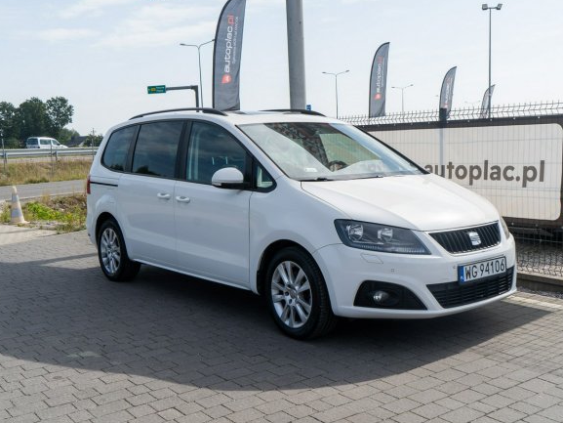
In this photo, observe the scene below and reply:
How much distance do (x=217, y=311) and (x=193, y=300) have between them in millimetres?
548

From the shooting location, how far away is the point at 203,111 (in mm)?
6838

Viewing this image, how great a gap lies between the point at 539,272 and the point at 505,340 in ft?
7.75

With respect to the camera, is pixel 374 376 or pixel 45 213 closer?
pixel 374 376

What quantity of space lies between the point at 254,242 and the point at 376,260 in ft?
3.95

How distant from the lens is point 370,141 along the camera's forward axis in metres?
6.88

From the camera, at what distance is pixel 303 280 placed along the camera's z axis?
17.7 feet

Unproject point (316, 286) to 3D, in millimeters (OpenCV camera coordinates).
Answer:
(266, 568, 5221)

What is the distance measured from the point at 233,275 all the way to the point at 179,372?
53.5 inches

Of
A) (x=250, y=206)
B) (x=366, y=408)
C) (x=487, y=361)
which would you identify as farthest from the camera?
(x=250, y=206)

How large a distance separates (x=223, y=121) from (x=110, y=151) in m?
2.23

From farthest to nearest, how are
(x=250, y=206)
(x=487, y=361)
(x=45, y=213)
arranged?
1. (x=45, y=213)
2. (x=250, y=206)
3. (x=487, y=361)

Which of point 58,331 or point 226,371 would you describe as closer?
point 226,371

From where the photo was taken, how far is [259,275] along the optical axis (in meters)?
5.81

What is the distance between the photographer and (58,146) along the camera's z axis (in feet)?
183

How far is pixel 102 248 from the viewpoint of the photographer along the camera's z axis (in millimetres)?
8136

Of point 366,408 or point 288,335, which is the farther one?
point 288,335

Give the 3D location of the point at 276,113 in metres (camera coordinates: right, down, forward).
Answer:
(-0.05, -0.96, 6.86)

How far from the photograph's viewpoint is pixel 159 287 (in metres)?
7.71

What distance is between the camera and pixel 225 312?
6538 mm

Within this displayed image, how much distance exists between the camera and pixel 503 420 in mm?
3899

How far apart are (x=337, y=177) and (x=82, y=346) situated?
250 cm

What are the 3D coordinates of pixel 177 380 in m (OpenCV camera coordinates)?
(-0.71, 1.15, 4.71)
